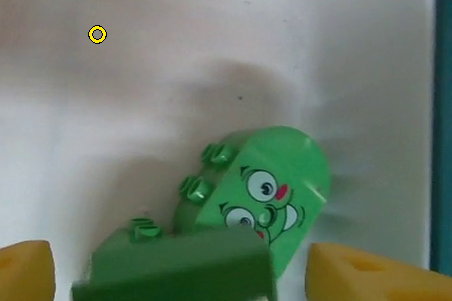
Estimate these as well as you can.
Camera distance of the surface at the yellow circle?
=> Approx. 0.182 metres
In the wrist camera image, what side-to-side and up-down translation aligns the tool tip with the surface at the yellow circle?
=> Left 0.033 metres, up 0.017 metres
